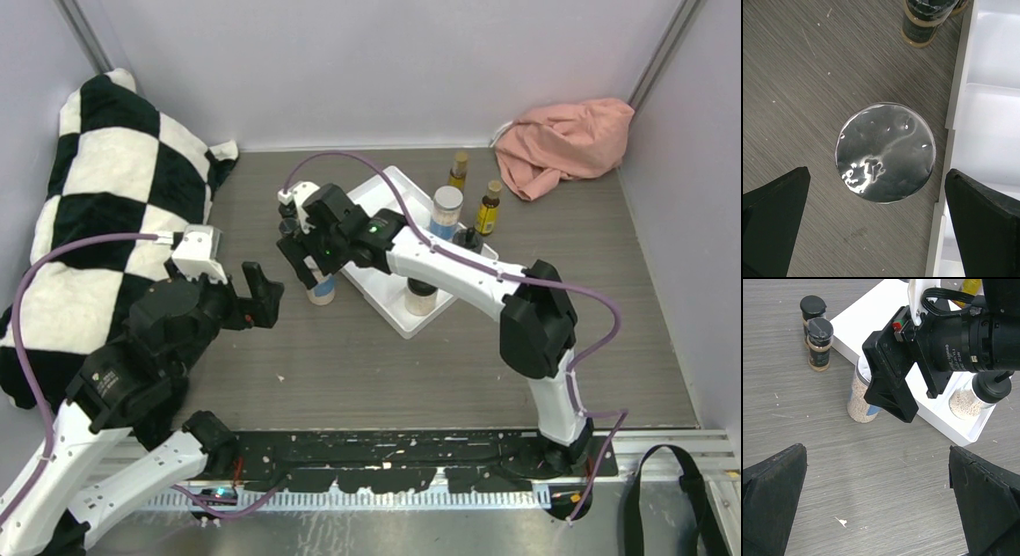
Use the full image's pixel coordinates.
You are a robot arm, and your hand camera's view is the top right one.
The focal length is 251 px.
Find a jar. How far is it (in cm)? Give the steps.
Pixel: (886, 152)
Opposite edges: (841, 178), (928, 128)
Span in the image = √((928 - 841)² + (178 - 128)²) = 100 px
Actual span ≈ 5.6 cm
Depth = focal length · actual span / span in the image = 251 · 5.6 / 100 = 14.1 cm
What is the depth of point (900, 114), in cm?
13.6
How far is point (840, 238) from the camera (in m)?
0.30
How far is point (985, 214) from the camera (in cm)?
9.0
